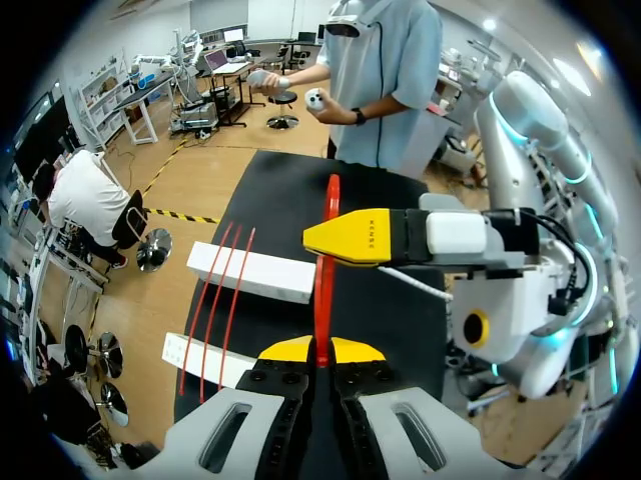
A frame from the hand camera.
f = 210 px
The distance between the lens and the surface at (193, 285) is 1.21 m.
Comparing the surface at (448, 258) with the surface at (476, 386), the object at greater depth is the surface at (476, 386).
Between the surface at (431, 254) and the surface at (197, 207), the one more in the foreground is the surface at (431, 254).
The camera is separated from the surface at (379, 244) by 0.10 m.
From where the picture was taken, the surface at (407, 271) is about 0.57 m away.
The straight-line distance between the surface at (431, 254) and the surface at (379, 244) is 0.03 m.
